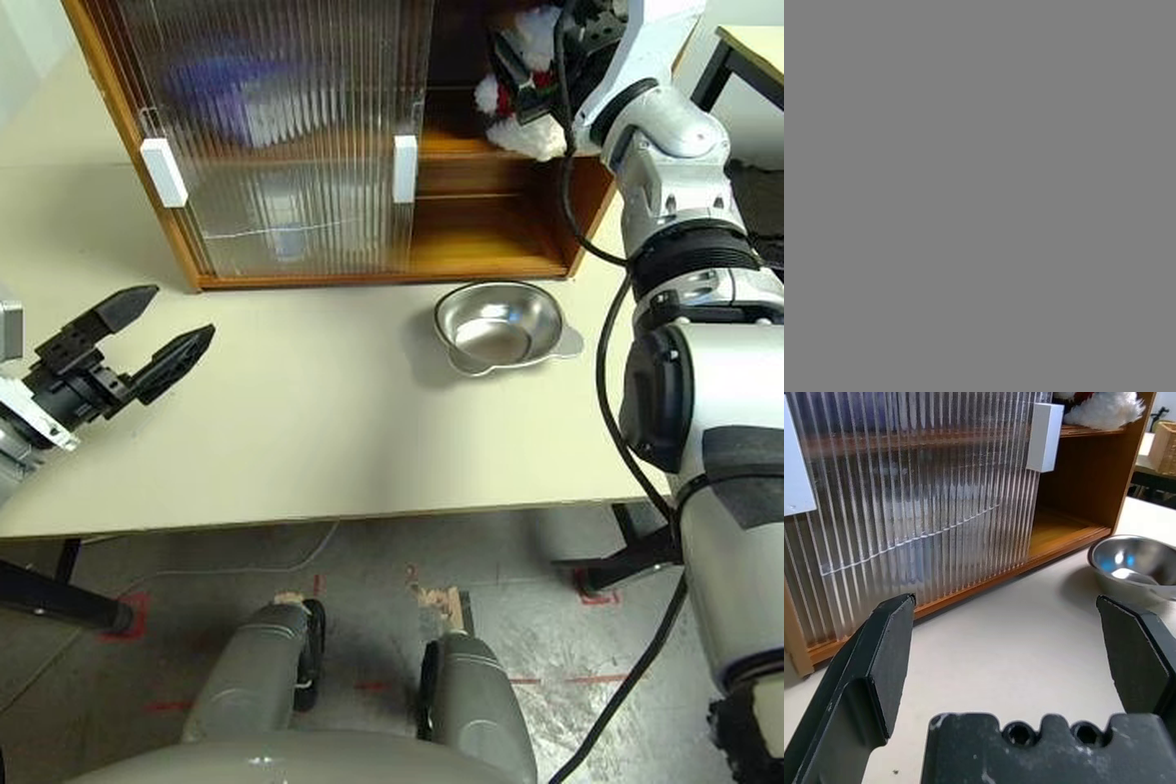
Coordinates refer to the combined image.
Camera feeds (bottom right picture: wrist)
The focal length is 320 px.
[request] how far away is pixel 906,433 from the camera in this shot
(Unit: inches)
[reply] The depth is 9.0 inches.
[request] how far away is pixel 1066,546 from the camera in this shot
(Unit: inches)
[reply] The depth is 17.0 inches.
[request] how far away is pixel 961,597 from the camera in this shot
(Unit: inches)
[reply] The depth is 13.0 inches.
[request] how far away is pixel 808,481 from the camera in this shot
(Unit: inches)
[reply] The depth is 7.3 inches.
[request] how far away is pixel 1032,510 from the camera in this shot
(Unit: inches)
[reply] The depth is 13.9 inches.
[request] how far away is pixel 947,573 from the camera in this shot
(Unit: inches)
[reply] The depth is 12.2 inches.
